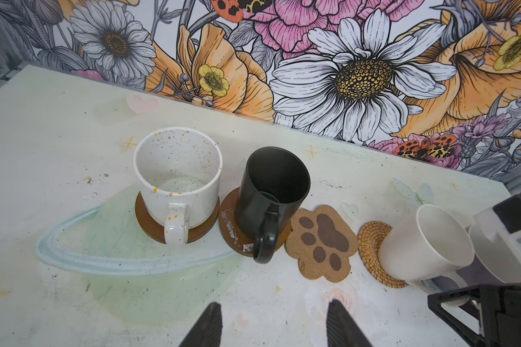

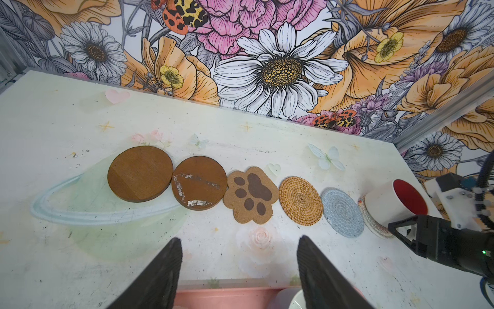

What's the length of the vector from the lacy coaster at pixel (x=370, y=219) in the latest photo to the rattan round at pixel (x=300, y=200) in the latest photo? 18.3 cm
